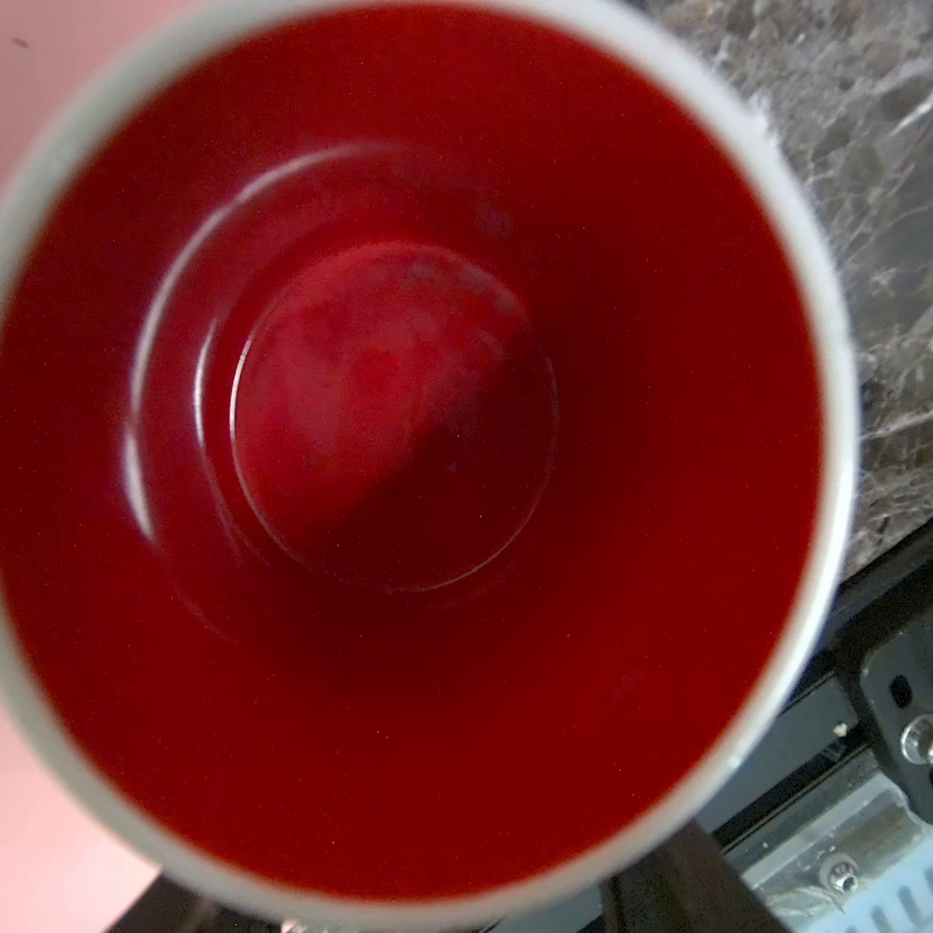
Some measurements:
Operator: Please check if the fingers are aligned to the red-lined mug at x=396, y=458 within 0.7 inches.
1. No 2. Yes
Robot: 1
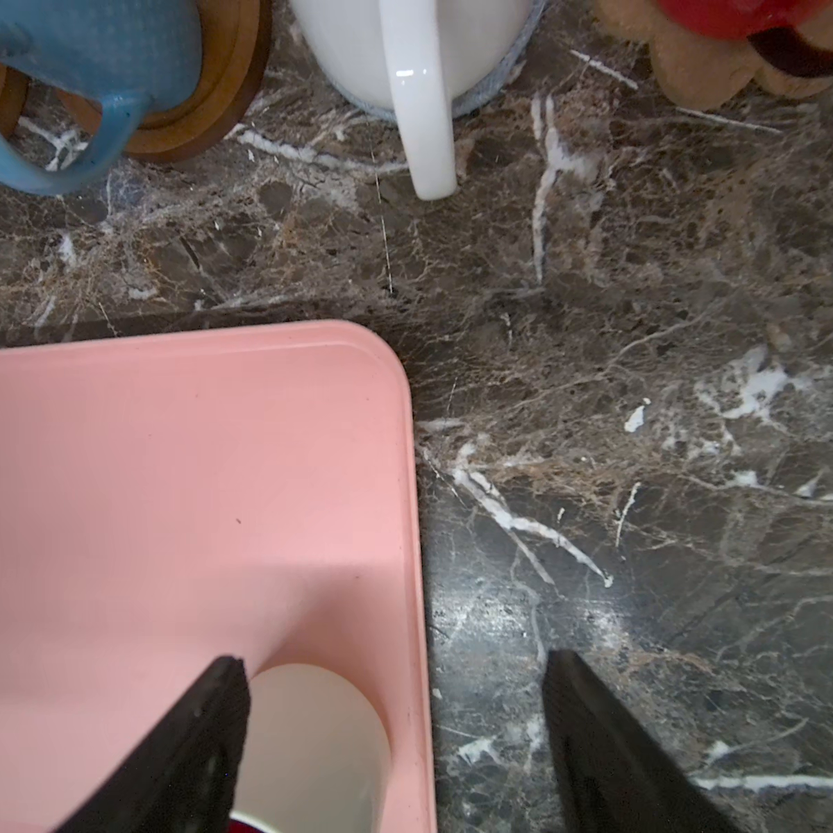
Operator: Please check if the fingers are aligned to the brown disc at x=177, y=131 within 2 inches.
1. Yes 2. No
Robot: 2
